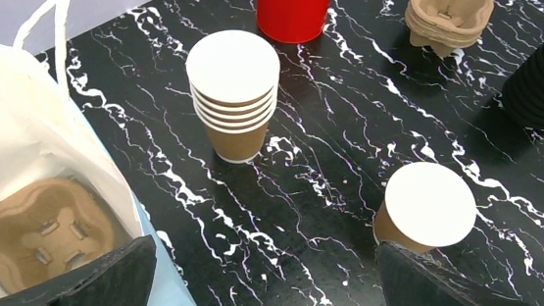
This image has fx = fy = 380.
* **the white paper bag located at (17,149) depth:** 31.9 cm
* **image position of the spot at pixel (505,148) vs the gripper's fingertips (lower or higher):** higher
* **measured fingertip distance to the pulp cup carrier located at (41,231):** 33.4 cm
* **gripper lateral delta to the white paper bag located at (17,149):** 21.5 cm to the left
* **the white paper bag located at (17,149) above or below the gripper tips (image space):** above
